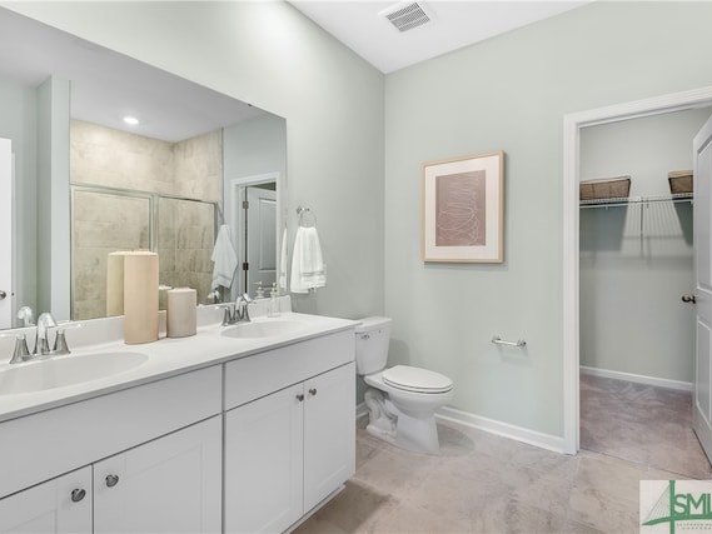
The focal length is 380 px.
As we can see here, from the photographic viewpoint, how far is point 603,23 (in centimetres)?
209

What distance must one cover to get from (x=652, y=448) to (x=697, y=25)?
93.4 inches

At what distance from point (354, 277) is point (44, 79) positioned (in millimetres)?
1894

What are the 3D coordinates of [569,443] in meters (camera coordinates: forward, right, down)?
(2.22, 1.29, 1.06)

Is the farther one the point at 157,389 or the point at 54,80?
the point at 54,80

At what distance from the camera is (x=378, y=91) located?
9.67ft

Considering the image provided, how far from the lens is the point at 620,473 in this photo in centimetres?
202

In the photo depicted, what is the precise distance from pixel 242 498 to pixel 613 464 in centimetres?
205

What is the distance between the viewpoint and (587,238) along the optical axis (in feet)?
11.8

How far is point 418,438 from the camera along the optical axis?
2295mm

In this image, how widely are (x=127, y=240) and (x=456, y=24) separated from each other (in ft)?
7.42

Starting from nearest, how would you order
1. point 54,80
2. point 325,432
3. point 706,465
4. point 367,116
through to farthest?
point 54,80
point 325,432
point 706,465
point 367,116

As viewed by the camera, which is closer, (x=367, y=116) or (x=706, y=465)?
(x=706, y=465)

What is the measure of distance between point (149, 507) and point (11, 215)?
3.40 feet

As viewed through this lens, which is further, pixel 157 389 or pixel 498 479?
pixel 498 479

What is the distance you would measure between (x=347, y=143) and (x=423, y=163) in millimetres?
594

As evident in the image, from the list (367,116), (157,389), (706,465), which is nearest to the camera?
(157,389)

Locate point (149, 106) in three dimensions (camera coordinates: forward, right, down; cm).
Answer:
(164, -88, -69)

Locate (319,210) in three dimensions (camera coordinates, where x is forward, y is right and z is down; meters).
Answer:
(2.44, -0.23, -0.36)

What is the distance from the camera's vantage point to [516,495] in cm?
185

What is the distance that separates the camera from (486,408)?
2579 mm

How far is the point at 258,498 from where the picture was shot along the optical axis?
1.41 meters

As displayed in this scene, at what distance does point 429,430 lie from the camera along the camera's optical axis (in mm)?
2289
